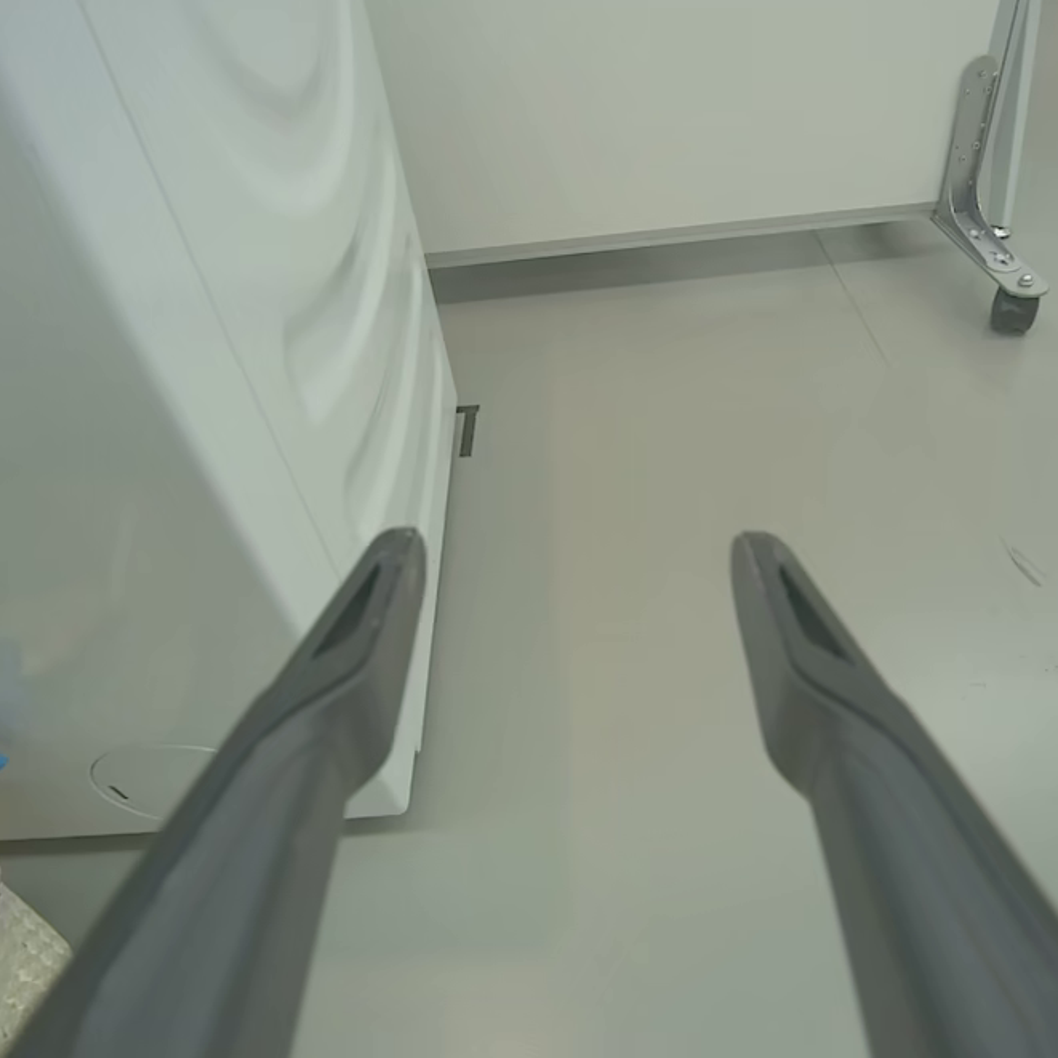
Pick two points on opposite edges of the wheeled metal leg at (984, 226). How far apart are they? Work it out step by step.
Actual size ~ 25.0 cm
Edges: (957, 99), (1007, 334)
Size in the image = sqrt((1007 - 957)**2 + (334 - 99)**2) = 240 px
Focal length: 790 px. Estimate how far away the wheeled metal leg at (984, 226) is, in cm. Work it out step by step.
Depth = focal length * actual size / size in the image = 790 * 25.0 / 240 = 82.3 cm
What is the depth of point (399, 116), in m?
0.77
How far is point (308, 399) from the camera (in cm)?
36.7
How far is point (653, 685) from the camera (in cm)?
54.5
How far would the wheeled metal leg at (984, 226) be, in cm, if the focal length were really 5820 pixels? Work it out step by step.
Depth = focal length * actual size / size in the image = 5820 * 25.0 / 240 = 606.2 cm
